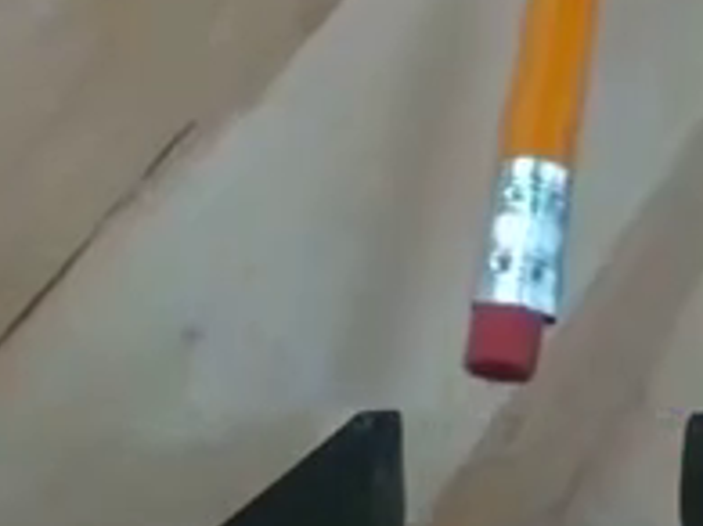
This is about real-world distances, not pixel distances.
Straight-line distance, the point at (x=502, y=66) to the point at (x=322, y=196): 28 millimeters.
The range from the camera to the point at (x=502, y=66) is 137 millimeters.
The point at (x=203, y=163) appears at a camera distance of 126 millimeters.
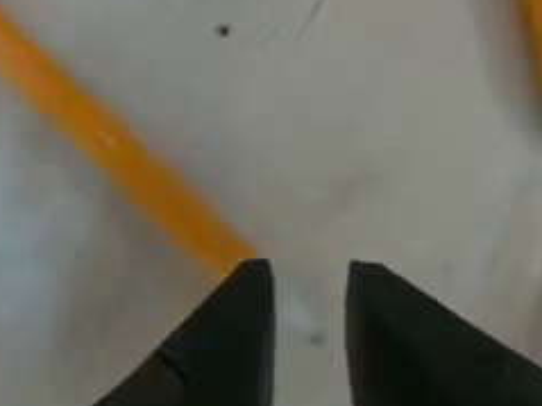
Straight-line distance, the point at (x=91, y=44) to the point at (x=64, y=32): 5 millimeters.
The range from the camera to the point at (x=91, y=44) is 124 millimeters.
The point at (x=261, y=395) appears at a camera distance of 83 millimeters.
